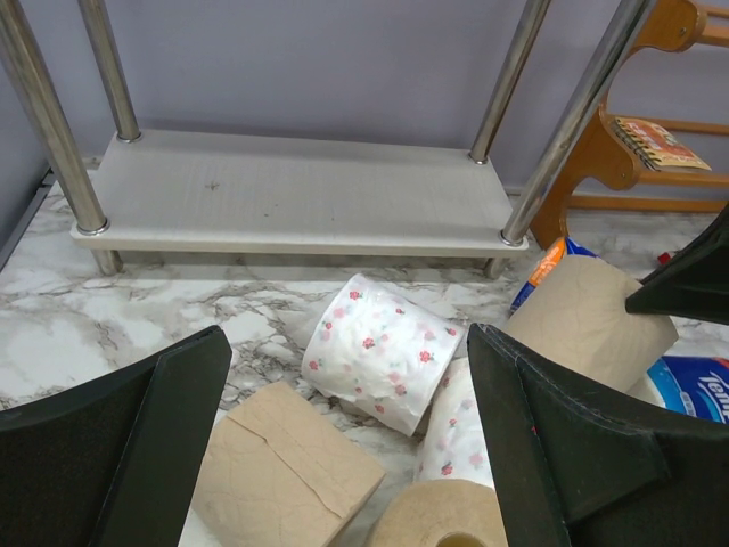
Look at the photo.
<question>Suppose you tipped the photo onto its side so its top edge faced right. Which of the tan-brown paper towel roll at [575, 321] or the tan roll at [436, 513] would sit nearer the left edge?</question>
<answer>the tan roll</answer>
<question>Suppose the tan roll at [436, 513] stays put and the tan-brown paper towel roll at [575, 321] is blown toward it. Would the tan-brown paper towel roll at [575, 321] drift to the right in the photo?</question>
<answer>no</answer>
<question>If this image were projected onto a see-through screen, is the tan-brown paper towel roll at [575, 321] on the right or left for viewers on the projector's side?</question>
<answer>right</answer>
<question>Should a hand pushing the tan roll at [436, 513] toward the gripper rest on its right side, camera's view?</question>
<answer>yes</answer>
